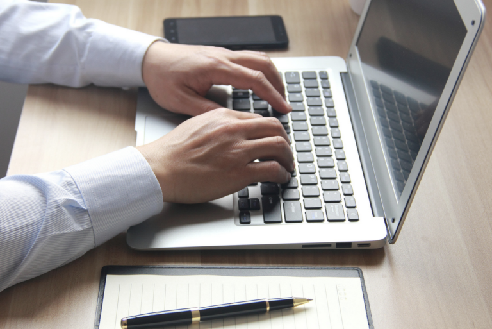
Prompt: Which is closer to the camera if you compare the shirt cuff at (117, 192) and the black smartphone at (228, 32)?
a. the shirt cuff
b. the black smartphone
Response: a. the shirt cuff

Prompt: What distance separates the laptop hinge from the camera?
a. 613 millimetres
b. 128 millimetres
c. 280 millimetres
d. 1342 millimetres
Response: a. 613 millimetres

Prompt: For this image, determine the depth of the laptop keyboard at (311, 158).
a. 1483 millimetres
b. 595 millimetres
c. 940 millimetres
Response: b. 595 millimetres

